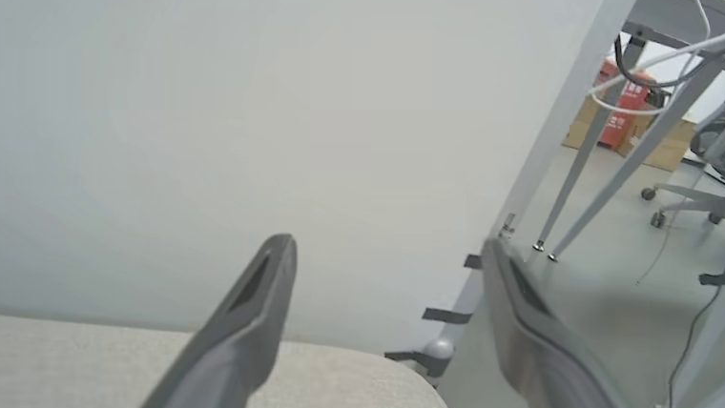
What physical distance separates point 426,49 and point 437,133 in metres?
0.088

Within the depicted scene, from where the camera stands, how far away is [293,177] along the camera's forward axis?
49.4 centimetres

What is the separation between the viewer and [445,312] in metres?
0.619

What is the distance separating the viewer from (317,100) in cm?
45.4

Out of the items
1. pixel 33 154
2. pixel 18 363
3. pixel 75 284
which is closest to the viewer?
pixel 18 363

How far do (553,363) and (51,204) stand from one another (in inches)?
21.04

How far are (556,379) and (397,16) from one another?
400 mm

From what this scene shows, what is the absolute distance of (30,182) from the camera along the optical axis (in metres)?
0.465

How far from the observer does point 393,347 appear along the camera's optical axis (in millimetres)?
639

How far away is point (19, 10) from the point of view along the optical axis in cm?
38.8

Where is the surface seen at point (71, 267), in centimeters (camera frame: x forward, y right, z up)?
(51.8, -32.3, -7.0)

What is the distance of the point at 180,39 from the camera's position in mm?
413

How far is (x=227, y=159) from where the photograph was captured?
1.561 feet

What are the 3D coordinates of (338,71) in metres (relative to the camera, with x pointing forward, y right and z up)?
(0.441, -0.023, 0.125)

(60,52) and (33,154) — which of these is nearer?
(60,52)

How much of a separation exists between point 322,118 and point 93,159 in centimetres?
22.8

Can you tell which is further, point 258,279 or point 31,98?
point 31,98
